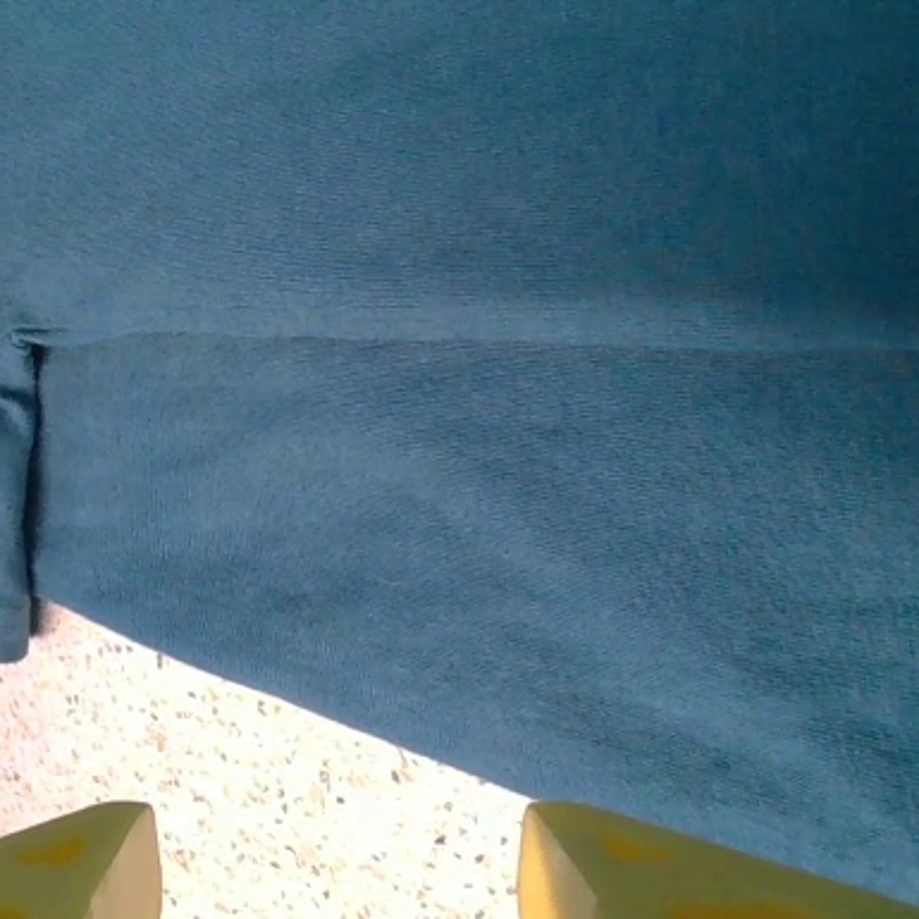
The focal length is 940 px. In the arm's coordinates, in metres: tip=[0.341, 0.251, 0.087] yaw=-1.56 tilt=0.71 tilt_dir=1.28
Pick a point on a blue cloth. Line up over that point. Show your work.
Blue cloth: pixel (519, 340)
Going straight down, the gripper lands at: (633, 621)
Gap right in the image ≈ -0.022 m
Gap up in the image ≈ 0.043 m
Image right, in the arm's axes = (cos(yaw), sin(yaw)) = (cos(-1.56), sin(-1.56)) = (0.011, -1.000)
Image up, in the arm's axes = (-sin(yaw), cos(yaw)) = (1.000, 0.011)
Move = gap right × image right + gap up × image up = -0.022 × (0.011, -1.000) + 0.043 × (1.000, 0.011) = (0.043, 0.022) m
Goal = tip + move = (0.341, 0.251) + (0.043, 0.022) = (0.384, 0.273) m
Length of the move = √(0.043² + 0.022²) = 0.048 m
Lined up already (within 0.02 m)? 0.048 ≥ 0.02, so no
